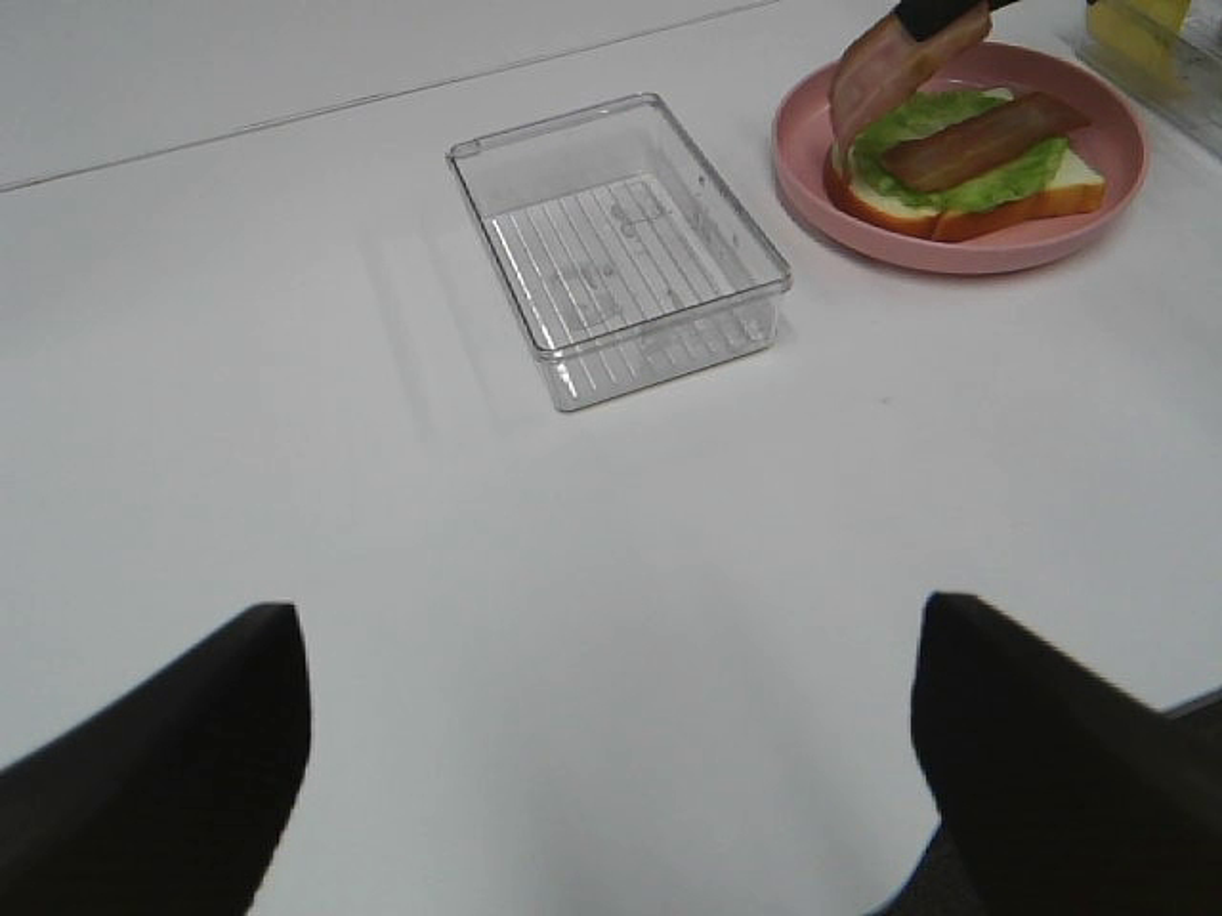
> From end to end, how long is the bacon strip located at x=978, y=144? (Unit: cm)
11.5
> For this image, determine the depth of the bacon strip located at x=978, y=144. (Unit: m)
0.541
